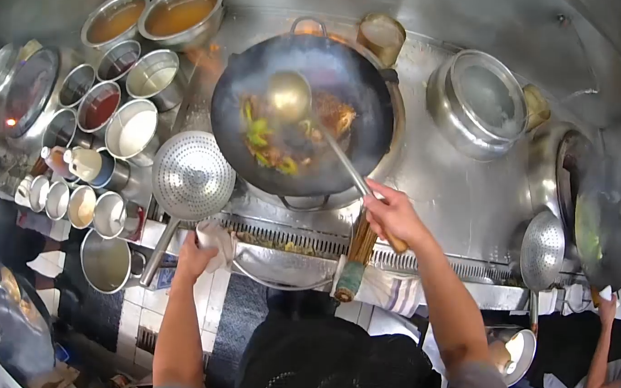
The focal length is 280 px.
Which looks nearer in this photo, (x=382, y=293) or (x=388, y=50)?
(x=382, y=293)

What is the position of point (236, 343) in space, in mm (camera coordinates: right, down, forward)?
(-382, 813, 1333)

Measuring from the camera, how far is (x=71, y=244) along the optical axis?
1.41 metres

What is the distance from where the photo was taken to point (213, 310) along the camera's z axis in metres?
1.38

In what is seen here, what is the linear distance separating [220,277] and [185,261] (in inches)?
36.26

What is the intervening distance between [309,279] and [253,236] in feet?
0.66

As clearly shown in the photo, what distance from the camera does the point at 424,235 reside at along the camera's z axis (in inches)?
17.83

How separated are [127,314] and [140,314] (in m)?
0.10

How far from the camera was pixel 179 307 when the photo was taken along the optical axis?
18.05 inches

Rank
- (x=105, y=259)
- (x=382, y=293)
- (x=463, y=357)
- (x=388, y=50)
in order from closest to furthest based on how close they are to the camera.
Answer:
(x=463, y=357)
(x=382, y=293)
(x=388, y=50)
(x=105, y=259)

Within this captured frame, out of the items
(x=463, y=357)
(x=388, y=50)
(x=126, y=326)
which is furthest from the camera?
(x=126, y=326)

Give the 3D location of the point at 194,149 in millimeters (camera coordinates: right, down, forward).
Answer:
(-326, -128, 740)

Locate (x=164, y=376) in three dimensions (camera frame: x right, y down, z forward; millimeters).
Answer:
(-218, 287, 324)

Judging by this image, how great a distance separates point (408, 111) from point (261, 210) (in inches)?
22.98

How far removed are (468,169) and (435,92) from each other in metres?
0.27

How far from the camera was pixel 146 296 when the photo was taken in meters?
1.39

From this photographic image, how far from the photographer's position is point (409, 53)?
0.92 metres

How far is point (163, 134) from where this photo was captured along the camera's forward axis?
690mm

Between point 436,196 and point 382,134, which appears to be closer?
point 382,134

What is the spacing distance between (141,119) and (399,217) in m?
0.76

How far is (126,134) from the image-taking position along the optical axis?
684mm

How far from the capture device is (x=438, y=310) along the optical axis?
390 millimetres
